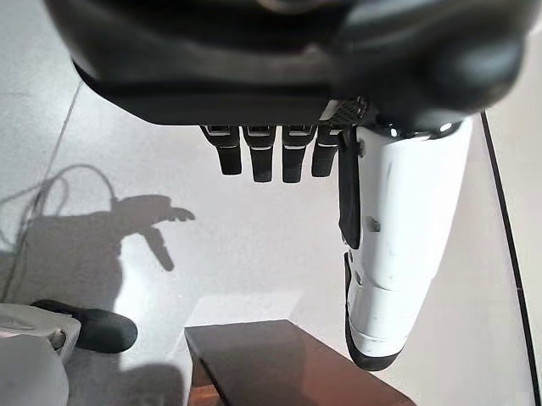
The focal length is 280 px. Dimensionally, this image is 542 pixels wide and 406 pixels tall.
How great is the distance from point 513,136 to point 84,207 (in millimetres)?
1660

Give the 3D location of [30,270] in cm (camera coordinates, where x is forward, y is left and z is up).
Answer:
(47.4, 40.4, -11.4)

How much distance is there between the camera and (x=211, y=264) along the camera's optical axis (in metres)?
0.623

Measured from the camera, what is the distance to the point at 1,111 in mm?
487

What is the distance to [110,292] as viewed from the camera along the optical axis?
524 millimetres

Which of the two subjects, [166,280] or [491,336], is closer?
[166,280]

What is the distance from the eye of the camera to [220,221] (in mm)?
648

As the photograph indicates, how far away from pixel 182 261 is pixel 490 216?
142.5 centimetres

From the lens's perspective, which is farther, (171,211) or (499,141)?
(499,141)

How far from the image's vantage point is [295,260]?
0.730 meters

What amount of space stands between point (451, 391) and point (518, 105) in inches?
49.04

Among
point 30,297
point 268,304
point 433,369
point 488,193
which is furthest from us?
point 488,193

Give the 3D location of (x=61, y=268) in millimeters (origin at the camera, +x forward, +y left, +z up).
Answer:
(495, 368, -115)

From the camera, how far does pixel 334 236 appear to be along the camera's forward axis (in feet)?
2.647

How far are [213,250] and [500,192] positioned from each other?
1.417 m

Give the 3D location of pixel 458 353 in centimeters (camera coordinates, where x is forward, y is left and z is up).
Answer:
(101.0, -69.7, -56.2)

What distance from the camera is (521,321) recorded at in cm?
123.5

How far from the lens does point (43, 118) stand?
0.516 m

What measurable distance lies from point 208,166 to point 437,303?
3.094 ft

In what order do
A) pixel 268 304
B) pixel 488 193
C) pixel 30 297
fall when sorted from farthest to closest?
1. pixel 488 193
2. pixel 268 304
3. pixel 30 297

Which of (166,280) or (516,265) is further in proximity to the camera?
(516,265)

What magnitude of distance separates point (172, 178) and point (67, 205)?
0.634ft

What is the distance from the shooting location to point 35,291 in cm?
47.2
